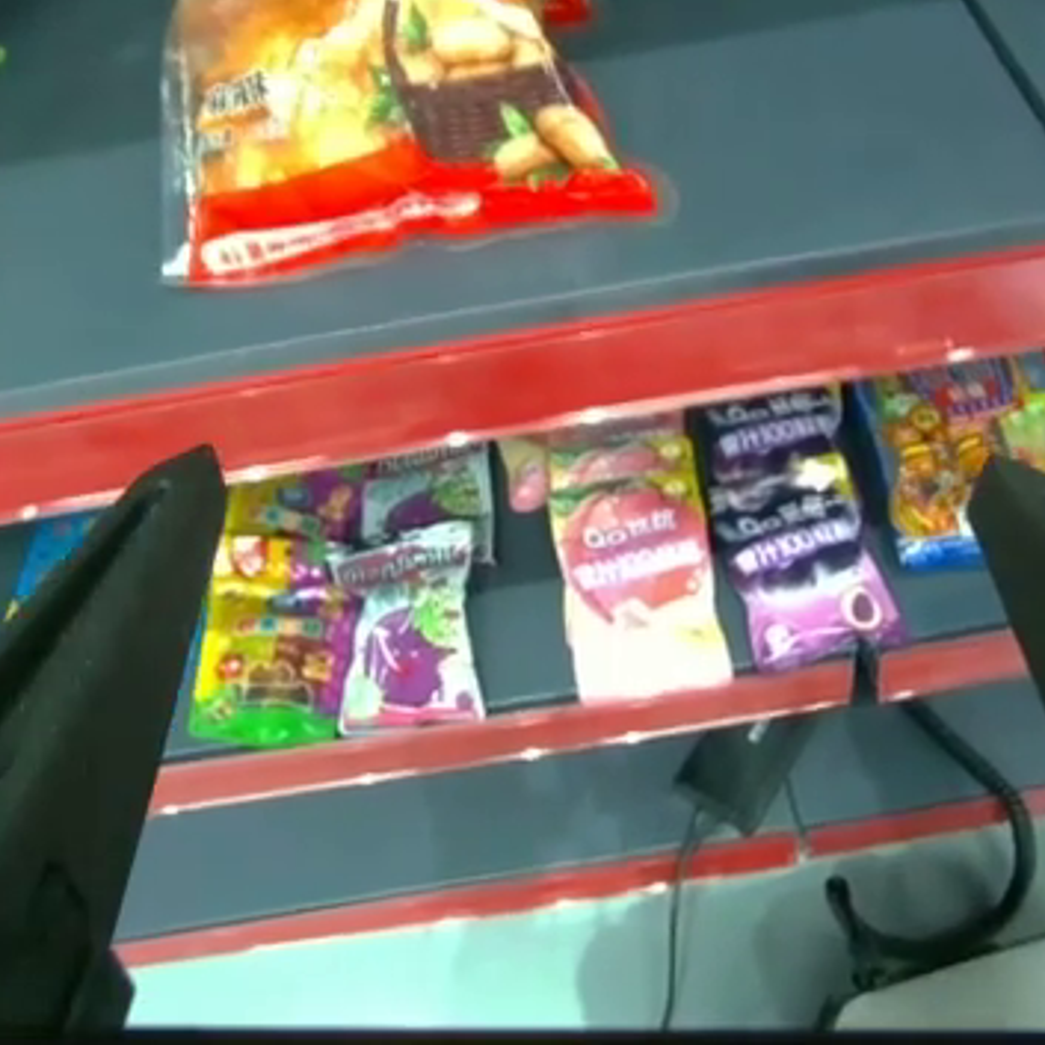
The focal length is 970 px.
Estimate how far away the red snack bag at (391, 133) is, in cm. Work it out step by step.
True size: about 15.8 cm
Opposite edges: (176, 133), (602, 133)
Size in pixels = 602 - 176 = 426 px
Depth = focal length * true size / size in pixels = 970 * 15.8 / 426 = 36.0 cm
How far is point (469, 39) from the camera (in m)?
0.327
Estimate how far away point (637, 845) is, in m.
1.021
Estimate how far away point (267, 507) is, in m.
0.782
